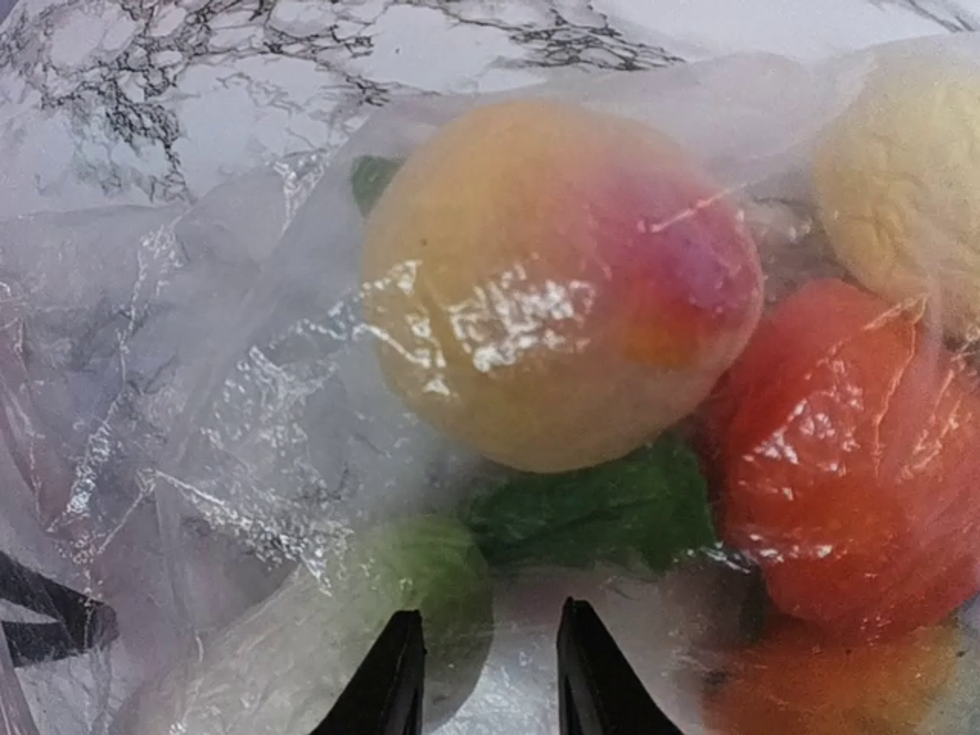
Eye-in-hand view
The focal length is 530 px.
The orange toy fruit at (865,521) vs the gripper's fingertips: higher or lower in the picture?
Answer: higher
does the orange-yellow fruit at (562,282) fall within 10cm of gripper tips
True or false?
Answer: true
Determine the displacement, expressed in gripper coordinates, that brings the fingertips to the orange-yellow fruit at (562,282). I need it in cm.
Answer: right: 1.1, then up: 6.2, then forward: 1.8
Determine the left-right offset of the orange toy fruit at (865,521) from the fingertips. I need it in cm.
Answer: right: 6.5
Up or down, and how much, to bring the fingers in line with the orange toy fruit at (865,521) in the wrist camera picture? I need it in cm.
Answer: up: 3.1
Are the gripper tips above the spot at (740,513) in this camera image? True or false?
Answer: false
